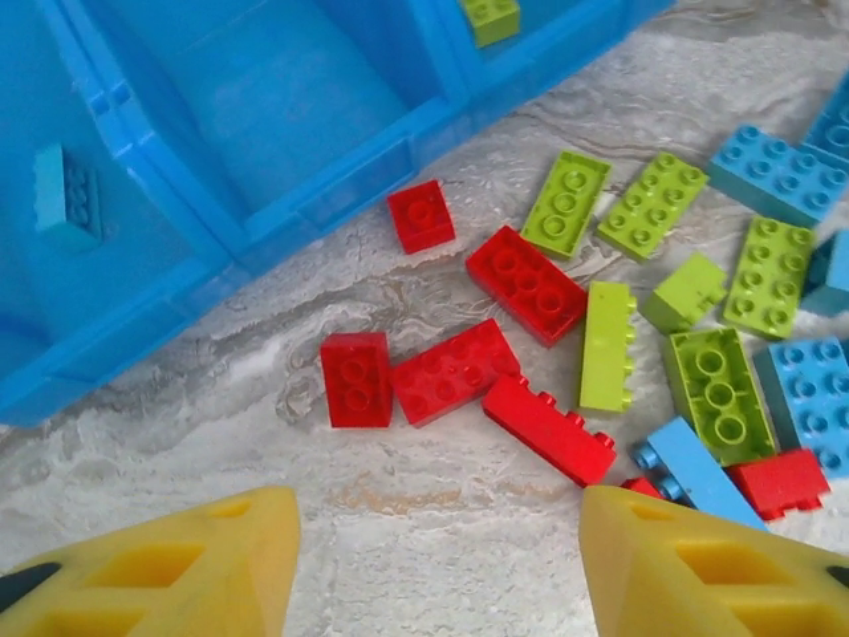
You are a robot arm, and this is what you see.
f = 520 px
required jaw opening for the studs-up brick seen at column 653, row 205 (metres) ... 0.032
the lime brick seen at column 561, row 212_width (metres) ... 0.032
Euclidean distance the light blue brick seen at column 783, row 182 to the studs-up brick seen at column 653, row 205 (metres) ... 0.064
